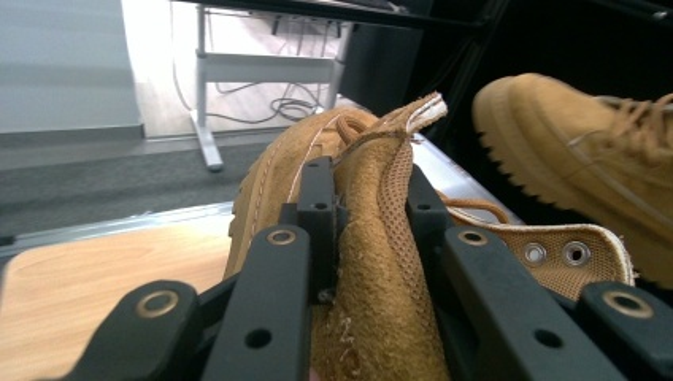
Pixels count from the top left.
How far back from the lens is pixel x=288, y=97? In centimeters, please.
roughly 228.2 cm

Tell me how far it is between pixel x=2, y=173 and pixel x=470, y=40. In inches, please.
roughly 75.1 in

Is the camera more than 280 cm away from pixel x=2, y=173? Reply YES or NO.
NO

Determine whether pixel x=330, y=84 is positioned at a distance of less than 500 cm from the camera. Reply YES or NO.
YES

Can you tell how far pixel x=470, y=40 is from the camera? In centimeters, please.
roughly 147.2 cm

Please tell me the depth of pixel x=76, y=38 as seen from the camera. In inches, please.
roughly 48.9 in

